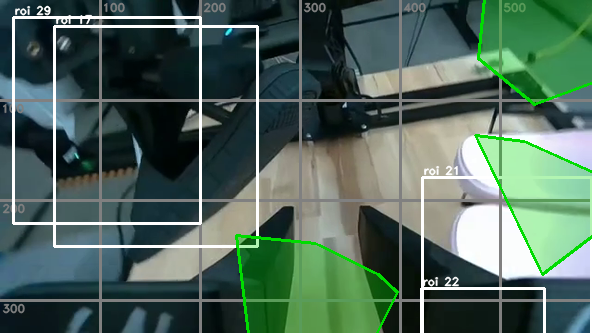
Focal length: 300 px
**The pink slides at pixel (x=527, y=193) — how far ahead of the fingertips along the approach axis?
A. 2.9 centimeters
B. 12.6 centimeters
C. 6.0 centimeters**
B

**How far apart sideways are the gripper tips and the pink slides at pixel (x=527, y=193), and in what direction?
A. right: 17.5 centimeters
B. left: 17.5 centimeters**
A

